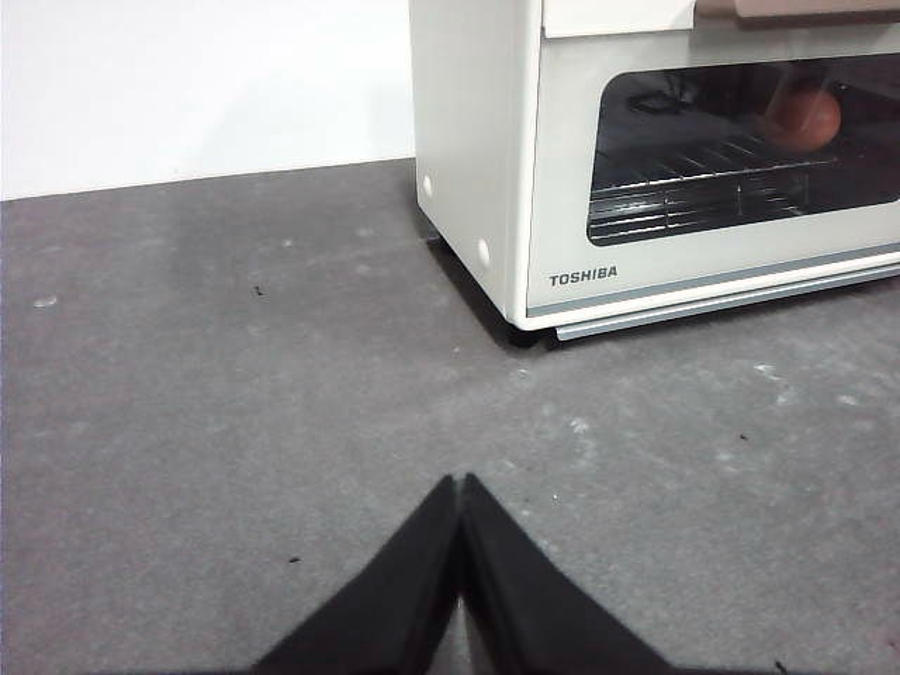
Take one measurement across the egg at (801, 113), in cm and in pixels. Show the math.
Real span ≈ 3.6 cm
Opposite edges: (801, 89), (801, 152)
Span in pixels = 152 - 89 = 63 px
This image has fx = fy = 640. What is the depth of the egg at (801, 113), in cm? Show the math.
Depth = focal length · real span / span in pixels = 640 · 3.6 / 63 = 36.6 cm
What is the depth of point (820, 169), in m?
0.371
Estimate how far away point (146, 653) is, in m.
0.227
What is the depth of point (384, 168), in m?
0.701
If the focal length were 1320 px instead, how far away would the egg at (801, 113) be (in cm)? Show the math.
Depth = focal length · real span / span in pixels = 1320 · 3.6 / 63 = 75.4 cm
